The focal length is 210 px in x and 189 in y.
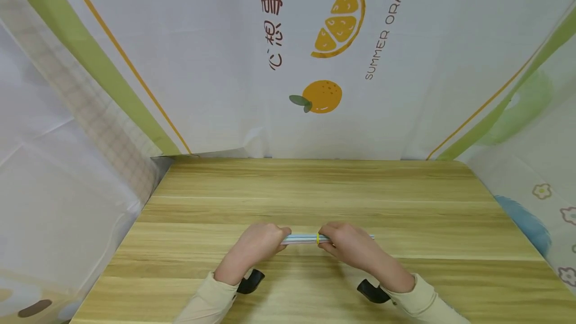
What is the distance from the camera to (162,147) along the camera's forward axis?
62.6 cm

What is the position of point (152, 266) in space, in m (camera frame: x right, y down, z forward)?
(-0.313, 0.259, 0.475)

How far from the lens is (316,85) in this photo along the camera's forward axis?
481mm

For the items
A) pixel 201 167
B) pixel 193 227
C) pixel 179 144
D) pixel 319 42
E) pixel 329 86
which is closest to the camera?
pixel 319 42

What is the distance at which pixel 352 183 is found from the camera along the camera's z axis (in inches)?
25.87

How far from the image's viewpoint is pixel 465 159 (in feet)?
2.290

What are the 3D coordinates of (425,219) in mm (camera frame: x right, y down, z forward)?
(349, 167, 556)

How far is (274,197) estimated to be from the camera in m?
0.616

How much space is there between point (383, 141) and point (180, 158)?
0.676m

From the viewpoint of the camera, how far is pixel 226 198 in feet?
2.015

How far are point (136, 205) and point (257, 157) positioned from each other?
1.214 ft

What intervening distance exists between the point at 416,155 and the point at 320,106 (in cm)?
41.6

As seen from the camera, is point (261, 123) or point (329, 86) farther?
point (261, 123)

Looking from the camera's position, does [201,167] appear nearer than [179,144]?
No

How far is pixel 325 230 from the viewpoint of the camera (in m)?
0.409

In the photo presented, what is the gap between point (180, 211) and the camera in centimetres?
58.3

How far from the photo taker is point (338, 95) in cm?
50.9

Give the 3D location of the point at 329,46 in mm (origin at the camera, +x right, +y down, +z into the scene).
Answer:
(73, -251, 412)

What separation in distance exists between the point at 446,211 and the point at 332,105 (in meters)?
0.440

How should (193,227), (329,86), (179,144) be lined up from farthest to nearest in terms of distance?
1. (179,144)
2. (193,227)
3. (329,86)

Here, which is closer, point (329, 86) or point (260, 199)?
point (329, 86)

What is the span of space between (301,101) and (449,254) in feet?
1.720

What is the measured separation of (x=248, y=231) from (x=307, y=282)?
0.629ft
